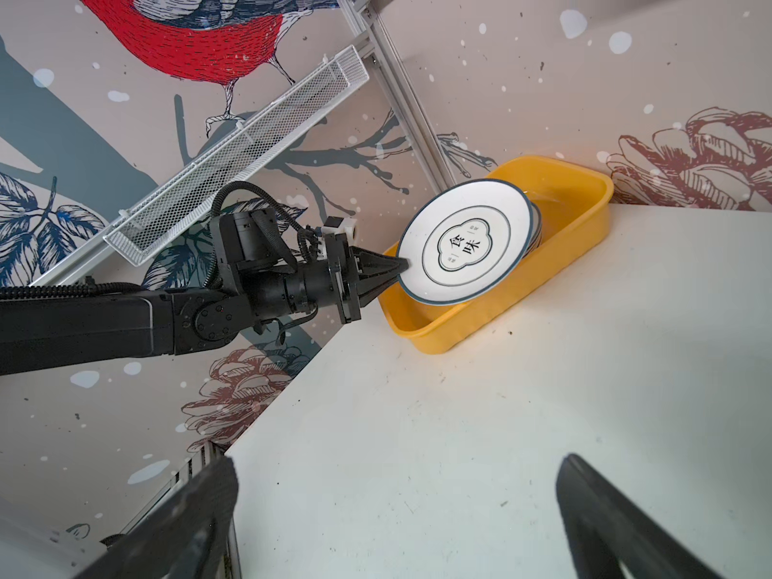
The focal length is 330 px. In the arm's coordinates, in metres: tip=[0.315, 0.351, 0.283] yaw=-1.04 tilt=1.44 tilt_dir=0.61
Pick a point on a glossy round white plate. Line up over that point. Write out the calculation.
Glossy round white plate: pixel (465, 248)
Where the gripper would land: below the image
Offset right in the image ≈ 0.026 m
Offset up in the image ≈ 0.308 m
Image right, in the arm's axes = (cos(yaw), sin(yaw)) = (cos(-1.04), sin(-1.04)) = (0.506, -0.862)
Image up, in the arm's axes = (-sin(yaw), cos(yaw)) = (0.862, 0.506)
Move = offset right × image right + offset up × image up = 0.026 × (0.506, -0.862) + 0.308 × (0.862, 0.506) = (0.279, 0.133) m
Goal = tip + move = (0.315, 0.351) + (0.279, 0.133) = (0.594, 0.484) m
Distance to move = √(0.279² + 0.133²) = 0.309 m
Lined up to begin with (within 0.02 m)? 0.309 ≥ 0.02, so no
